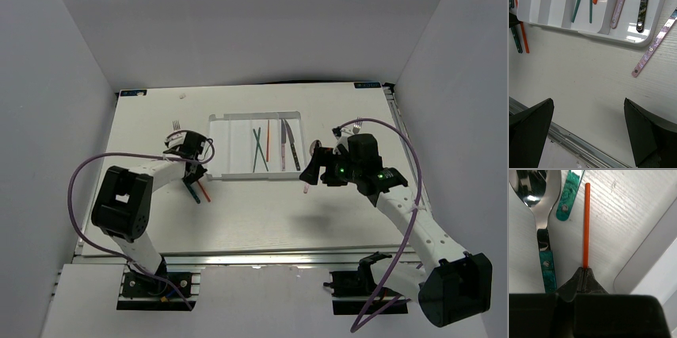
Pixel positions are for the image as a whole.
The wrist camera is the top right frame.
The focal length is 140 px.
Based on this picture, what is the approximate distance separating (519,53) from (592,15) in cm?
27.7

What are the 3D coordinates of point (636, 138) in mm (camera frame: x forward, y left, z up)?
(103, -34, -42)

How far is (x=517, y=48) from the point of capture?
0.43 metres

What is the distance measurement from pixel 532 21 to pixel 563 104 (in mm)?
251

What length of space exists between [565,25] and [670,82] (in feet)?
0.82

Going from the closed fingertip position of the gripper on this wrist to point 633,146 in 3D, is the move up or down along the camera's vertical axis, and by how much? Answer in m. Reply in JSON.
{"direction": "down", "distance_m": 0.033}

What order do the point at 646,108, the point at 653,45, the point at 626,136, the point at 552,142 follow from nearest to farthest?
the point at 653,45
the point at 646,108
the point at 626,136
the point at 552,142

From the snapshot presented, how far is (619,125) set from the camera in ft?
0.95

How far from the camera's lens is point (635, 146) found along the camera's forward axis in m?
0.11

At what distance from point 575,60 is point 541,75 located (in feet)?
0.41

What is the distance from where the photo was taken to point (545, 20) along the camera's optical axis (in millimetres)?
356

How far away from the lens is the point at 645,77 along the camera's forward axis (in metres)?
0.26

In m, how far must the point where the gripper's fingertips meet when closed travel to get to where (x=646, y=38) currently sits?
0.14

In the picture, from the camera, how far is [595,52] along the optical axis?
0.999 ft

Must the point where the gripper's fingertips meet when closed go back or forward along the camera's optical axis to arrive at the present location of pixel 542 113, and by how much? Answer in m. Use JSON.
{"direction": "back", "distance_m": 0.034}

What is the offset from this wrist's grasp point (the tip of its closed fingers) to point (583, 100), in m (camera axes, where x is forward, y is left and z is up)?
(0.182, 0.019, -0.020)

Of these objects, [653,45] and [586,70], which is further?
[586,70]

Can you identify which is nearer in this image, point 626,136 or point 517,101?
point 626,136

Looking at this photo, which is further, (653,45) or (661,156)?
(653,45)

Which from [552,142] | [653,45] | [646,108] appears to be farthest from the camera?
[552,142]

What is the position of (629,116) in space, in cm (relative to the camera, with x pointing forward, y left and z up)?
(12.7, -3.4, -3.0)

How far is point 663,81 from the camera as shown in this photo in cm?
24.3

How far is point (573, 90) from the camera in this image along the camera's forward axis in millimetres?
343

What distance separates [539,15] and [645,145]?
370 millimetres

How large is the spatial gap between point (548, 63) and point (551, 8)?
0.14m

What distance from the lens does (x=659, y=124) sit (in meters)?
0.08

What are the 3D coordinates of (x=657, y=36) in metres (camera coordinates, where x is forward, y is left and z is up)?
(0.237, -0.113, 0.083)
